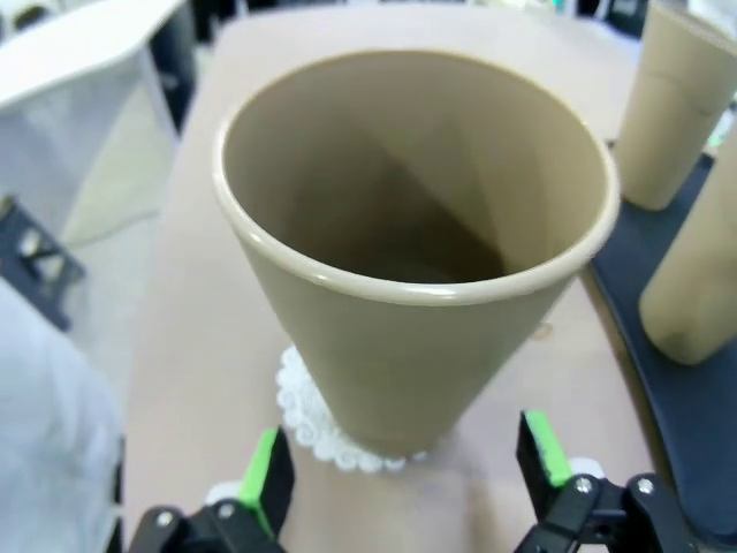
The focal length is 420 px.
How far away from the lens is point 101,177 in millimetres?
1595

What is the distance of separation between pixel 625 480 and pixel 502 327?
0.616 ft

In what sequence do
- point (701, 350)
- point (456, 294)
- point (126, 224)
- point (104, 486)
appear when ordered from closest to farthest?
point (456, 294), point (701, 350), point (104, 486), point (126, 224)

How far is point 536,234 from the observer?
12.0cm

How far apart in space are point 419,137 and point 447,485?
156 mm

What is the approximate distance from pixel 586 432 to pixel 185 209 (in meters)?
0.302

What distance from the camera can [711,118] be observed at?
0.201 metres

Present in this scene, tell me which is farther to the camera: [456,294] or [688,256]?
[688,256]

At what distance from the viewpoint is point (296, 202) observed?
0.389 feet

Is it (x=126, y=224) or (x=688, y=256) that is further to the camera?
(x=126, y=224)

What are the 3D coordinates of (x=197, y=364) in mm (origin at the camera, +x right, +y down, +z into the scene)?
(-96, 46, 221)

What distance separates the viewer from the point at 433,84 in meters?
0.109

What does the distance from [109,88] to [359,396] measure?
2.909 metres

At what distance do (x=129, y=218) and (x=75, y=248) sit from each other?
0.840 feet

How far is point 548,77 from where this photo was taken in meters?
0.417

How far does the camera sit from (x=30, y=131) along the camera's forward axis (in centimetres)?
192.4

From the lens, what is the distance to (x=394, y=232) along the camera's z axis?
15.4 cm

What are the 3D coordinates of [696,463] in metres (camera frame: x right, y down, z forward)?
(0.191, 0.105, 0.175)

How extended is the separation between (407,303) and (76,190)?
6.720 feet

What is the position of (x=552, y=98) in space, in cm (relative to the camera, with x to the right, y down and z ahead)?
(4.6, -4.7, 9.2)

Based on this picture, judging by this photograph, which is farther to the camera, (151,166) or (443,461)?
(151,166)

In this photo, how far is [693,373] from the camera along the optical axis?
0.208 meters

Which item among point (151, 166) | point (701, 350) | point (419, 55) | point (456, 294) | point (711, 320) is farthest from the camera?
point (151, 166)
